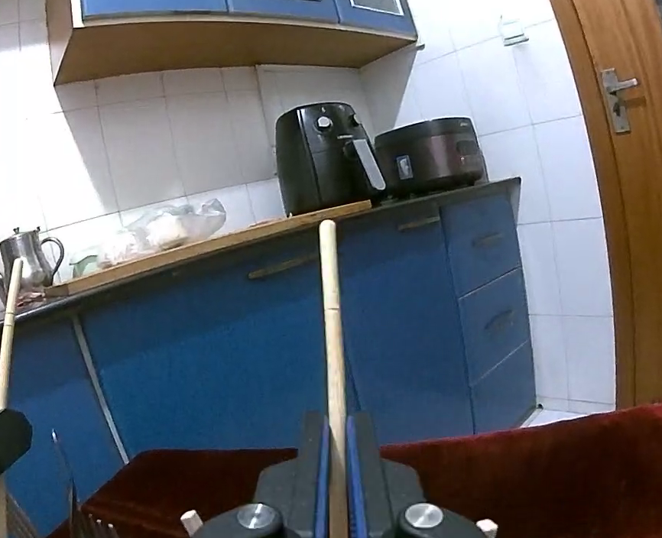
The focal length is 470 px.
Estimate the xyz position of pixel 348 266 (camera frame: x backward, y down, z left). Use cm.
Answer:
(-92.3, -0.5, -3.5)

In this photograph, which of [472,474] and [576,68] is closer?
[472,474]

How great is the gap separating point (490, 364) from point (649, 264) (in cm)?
54.9

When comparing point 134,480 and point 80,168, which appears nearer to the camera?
point 134,480

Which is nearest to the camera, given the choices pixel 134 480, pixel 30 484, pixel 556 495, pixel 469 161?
pixel 556 495

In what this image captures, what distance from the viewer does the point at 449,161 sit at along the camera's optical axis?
4.173ft

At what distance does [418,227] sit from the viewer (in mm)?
1069

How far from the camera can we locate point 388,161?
4.418 ft

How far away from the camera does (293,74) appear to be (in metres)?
1.480

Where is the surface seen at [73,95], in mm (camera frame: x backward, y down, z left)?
(-1026, -463, 664)

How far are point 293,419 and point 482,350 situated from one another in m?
0.641

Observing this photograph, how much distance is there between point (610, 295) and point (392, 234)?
733 millimetres

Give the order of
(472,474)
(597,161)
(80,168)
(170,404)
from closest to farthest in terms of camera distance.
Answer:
(472,474) < (170,404) < (80,168) < (597,161)

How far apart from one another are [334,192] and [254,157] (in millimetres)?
357

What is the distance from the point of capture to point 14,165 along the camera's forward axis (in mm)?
932

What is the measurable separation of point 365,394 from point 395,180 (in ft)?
2.169

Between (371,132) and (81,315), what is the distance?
52.43 inches

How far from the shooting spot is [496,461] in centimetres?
32.9

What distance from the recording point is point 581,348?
1.313 m

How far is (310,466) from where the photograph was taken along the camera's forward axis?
0.308 ft

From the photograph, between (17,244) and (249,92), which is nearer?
(17,244)

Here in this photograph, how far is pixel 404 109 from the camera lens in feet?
5.200

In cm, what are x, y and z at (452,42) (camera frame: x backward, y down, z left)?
(-136.9, -74.5, -39.0)
